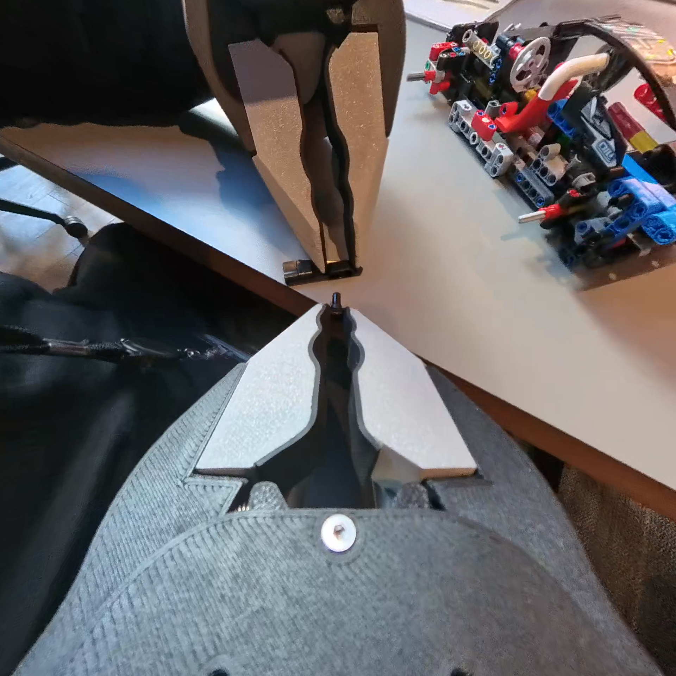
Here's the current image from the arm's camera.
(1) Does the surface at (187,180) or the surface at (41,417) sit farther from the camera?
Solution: the surface at (187,180)
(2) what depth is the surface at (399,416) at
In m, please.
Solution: 0.077 m
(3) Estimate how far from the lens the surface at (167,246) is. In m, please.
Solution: 0.225 m
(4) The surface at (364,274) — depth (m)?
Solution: 0.172 m
